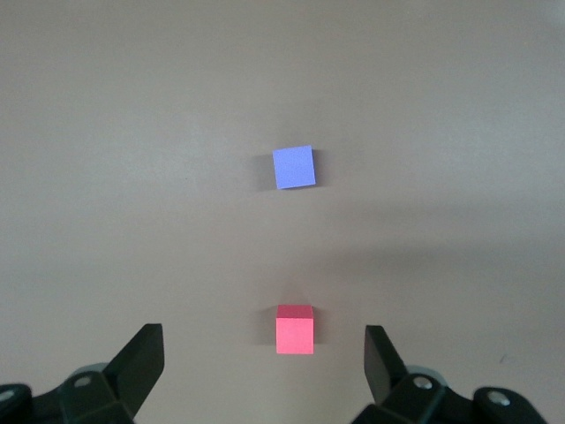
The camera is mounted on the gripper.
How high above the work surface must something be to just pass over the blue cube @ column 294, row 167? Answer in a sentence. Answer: Its top is 0.057 m up.
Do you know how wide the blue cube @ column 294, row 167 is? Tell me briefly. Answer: About 0.059 m, judging by the image.
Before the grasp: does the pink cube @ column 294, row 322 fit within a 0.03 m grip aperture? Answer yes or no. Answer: No.
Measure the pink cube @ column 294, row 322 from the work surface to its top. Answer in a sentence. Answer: It's 0.056 m tall.
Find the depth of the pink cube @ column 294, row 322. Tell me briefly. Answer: Looks like 0.557 m.
